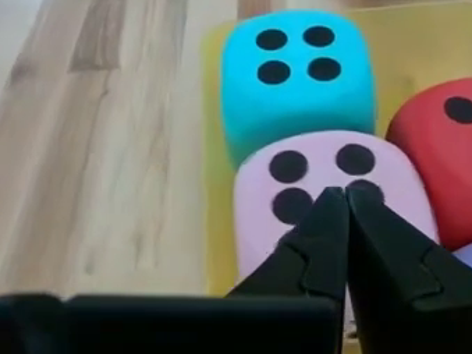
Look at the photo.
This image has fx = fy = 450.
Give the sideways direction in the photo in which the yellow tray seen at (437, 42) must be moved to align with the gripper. left
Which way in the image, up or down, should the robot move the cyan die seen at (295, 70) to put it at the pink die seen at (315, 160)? down
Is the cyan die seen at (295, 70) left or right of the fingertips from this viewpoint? left
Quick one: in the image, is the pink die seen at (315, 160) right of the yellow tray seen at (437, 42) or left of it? left
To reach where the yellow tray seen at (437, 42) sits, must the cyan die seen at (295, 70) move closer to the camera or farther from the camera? farther
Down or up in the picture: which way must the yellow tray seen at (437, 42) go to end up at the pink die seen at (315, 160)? down
